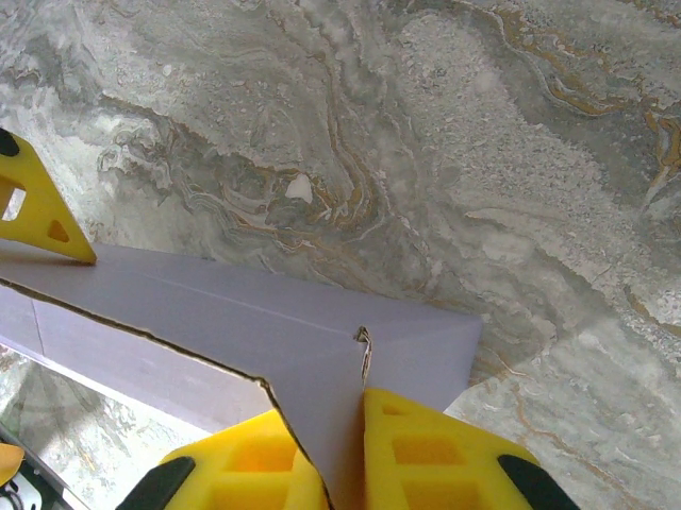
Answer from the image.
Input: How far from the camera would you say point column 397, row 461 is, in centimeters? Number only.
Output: 6.5
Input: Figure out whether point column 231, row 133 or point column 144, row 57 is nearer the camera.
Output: point column 231, row 133
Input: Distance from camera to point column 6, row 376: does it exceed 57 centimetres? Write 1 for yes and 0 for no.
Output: 0
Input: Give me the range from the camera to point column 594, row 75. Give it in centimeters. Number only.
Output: 20.3
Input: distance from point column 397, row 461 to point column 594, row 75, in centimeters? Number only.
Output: 21.7
